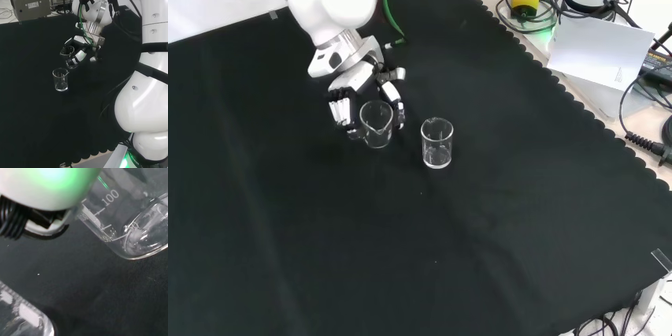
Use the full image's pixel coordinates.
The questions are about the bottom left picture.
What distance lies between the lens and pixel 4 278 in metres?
0.295

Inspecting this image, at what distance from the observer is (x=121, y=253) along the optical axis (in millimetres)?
194

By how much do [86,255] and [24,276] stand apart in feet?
0.303

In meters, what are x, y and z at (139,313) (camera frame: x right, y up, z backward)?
(0.037, -0.041, -0.144)

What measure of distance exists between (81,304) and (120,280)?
3.9 centimetres

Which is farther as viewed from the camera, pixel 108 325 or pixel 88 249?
pixel 88 249

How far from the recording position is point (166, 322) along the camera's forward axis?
0.130 m

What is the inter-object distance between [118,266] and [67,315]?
60 millimetres

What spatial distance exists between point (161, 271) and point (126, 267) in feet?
0.103

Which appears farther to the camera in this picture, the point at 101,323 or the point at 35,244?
the point at 35,244

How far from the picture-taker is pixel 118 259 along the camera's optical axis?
19.2cm

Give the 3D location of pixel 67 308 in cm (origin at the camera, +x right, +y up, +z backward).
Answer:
(-1.4, -4.9, -18.4)

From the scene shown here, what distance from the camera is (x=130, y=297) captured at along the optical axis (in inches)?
6.16

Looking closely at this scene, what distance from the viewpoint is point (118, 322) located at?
0.147m

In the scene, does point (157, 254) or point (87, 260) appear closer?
point (157, 254)

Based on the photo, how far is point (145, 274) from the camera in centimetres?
16.4

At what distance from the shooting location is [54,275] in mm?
232

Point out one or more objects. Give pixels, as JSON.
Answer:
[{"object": "beaker", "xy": [138, 220]}]
